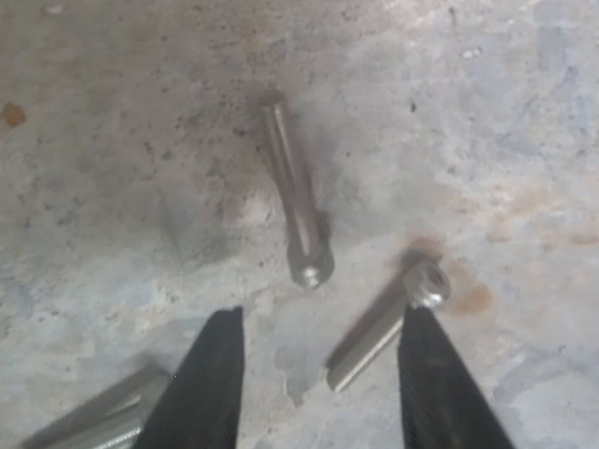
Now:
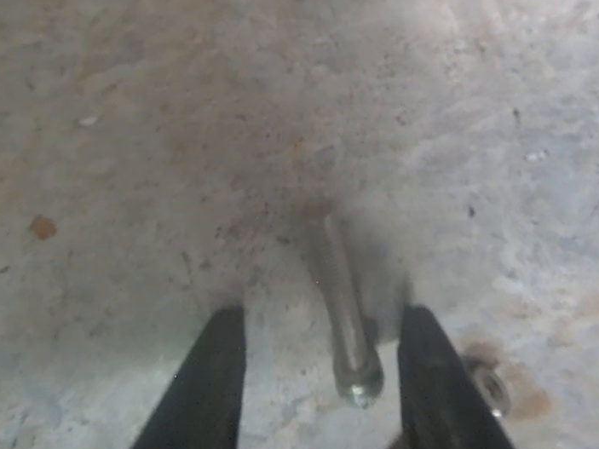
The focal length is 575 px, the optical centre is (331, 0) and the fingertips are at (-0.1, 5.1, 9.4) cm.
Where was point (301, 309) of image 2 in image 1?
[257, 201]
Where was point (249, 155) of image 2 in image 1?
[206, 46]
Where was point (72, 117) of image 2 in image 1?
[40, 5]
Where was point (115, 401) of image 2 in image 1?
[84, 291]
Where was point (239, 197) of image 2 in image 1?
[198, 88]
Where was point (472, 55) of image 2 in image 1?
out of view
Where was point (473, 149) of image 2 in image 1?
[413, 45]
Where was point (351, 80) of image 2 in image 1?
out of view
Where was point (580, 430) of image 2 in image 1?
[519, 326]
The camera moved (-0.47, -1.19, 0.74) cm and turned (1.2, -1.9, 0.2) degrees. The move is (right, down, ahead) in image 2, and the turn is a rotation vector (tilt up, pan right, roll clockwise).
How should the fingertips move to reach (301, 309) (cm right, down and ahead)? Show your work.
Same point in image 1: (257, 201)
Lens distortion: small
With the camera's turn undone = (257, 201) rotated by (-1.2, 1.9, -0.2) degrees = (277, 214)
Parallax in y = 214 − 309 = -95 px
Pixels from centre = 214 − 0 = 214 px
Depth = (focal length × move down − pixels from centre × move ahead) / parallax = (575 × (-1.19) − 214 × 0.74) / (-95) = (-684.25 − 158.36) / (-95) = -842.61 / (-95) = 8.9 cm
Right of the camera ≈ -0.4 cm
Down from the camera ≈ 4.4 cm
Offset = (right, down, depth) − fingertips = (-0.4, 4.4, 8.9) − (-0.1, 5.1, 9.4) = (-0.3, -0.7, -0.5) cm
Would closing now pinch that exact spot? yes
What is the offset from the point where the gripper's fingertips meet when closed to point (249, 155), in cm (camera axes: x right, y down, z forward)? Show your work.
Same point in image 1: (206, 46)
Lens distortion: small
With the camera's turn undone = (206, 46) rotated by (-1.2, 1.9, -0.2) degrees = (226, 58)
Parallax in y = 58 − 155 = -97 px
Pixels from centre = 58 − 0 = 58 px
Depth = (focal length × move down − pixels from centre × move ahead) / parallax = (575 × (-1.19) − 58 × 0.74) / (-97) = (-684.25 − 42.92) / (-97) = -727.17 / (-97) = 7.5 cm
Right of the camera = (x − centre x) × depth / focal length = (249 − 331) × 7.5 / 575 = -1.1 cm
Down from the camera = (y − centre y) × depth / focal length = (155 − 0) × 7.5 / 575 = 2.0 cm
Offset = (right, down, depth) − fingertips = (-1.1, 2.0, 7.5) − (-0.1, 5.1, 9.4) = (-1.0, -3.1, -1.9) cm
Would closing now pinch that exact spot? no
